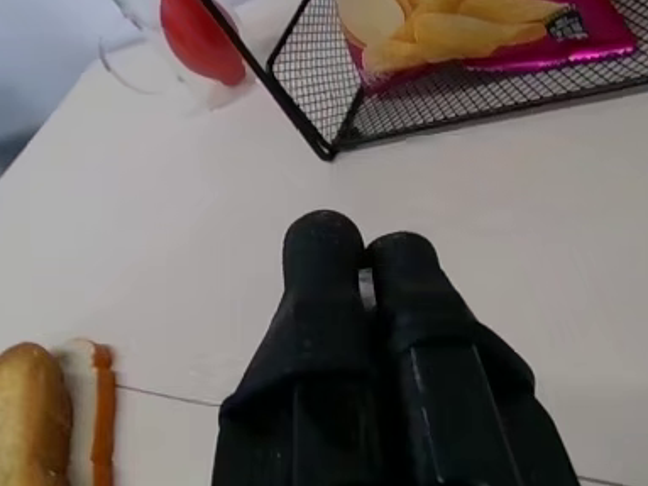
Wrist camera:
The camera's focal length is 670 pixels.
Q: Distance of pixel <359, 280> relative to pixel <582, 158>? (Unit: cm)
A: ~21.6cm.
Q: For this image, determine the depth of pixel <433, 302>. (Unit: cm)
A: ~7.9cm.
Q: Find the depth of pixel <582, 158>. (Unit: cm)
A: ~27.7cm.
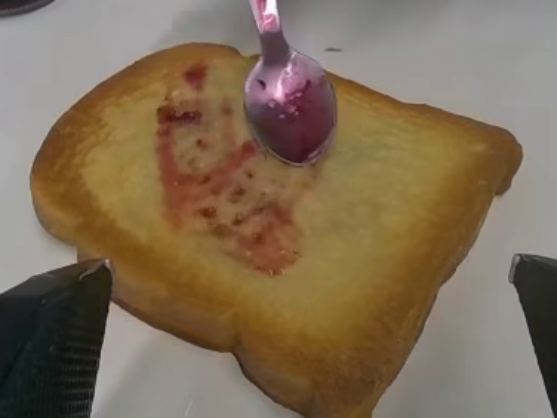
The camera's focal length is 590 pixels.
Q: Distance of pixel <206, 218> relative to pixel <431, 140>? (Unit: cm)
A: ~7.8cm.
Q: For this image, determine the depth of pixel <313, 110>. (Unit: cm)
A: ~18.3cm.
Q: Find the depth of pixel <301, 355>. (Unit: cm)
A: ~14.6cm.
